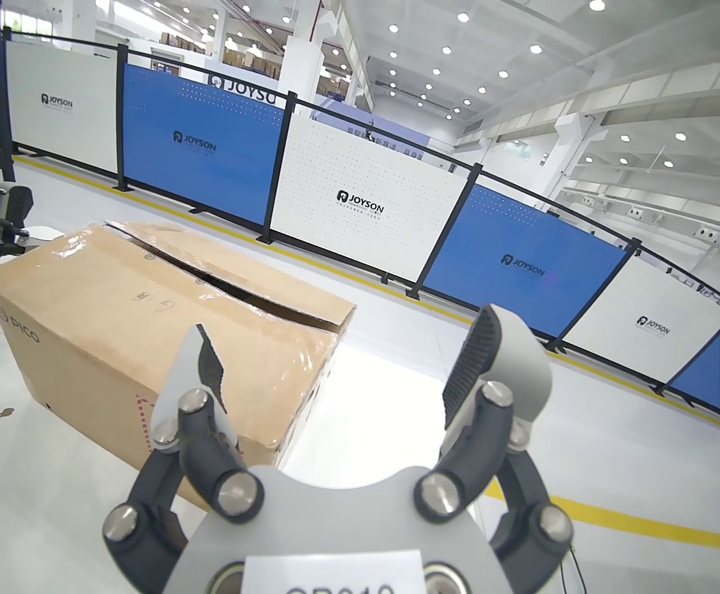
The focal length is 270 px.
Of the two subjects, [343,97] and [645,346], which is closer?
[645,346]

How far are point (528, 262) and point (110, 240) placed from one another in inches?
104.84

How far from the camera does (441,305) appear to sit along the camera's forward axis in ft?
8.265

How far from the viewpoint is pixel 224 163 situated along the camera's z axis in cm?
221.6

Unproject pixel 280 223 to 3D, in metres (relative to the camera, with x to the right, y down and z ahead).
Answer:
(-0.635, -0.703, 2.417)

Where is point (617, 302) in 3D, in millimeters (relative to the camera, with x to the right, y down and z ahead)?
(2360, -18, 2289)

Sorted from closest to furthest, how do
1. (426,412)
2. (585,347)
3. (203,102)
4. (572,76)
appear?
(426,412) < (203,102) < (585,347) < (572,76)

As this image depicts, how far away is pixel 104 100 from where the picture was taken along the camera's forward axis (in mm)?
2091

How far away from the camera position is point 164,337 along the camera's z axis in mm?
232

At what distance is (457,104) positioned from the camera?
294.28 inches

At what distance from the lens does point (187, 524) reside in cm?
26.8

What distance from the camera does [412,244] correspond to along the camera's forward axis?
2.367m

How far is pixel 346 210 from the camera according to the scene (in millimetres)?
2295

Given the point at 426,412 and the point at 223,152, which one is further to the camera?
the point at 223,152

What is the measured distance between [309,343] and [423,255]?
2284 mm

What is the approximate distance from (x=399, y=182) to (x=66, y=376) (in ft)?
7.357

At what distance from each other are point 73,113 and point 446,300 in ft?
12.425

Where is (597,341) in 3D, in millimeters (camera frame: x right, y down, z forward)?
(2348, 354, 2502)

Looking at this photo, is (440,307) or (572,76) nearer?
(440,307)

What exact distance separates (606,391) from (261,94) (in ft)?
11.999

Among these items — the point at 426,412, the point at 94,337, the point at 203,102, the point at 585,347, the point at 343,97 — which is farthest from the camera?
the point at 343,97

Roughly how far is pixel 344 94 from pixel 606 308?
27.742 ft

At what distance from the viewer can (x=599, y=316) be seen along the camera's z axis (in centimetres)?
238.3
